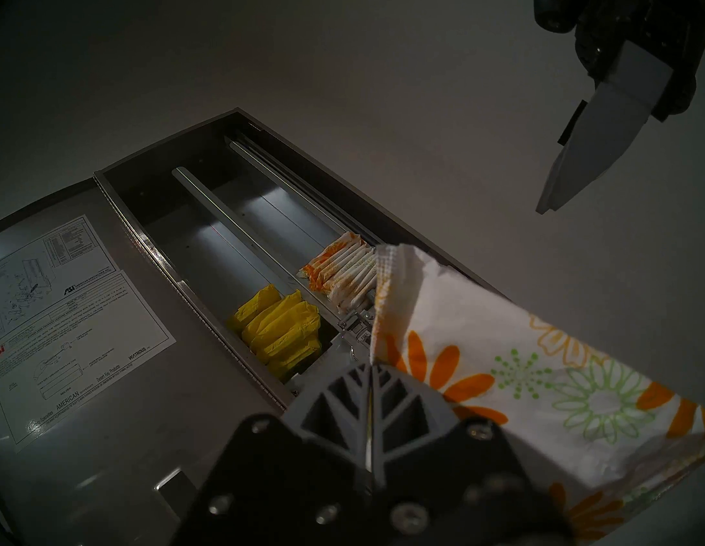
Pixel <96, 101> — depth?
64.8 centimetres
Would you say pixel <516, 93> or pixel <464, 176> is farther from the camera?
pixel <464, 176>
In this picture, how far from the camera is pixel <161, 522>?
22.6 centimetres
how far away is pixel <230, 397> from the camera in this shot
31.6 centimetres
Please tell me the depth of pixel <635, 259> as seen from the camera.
53.2 centimetres
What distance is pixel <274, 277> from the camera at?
48.7 centimetres
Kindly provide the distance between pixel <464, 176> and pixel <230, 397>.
58.9 centimetres
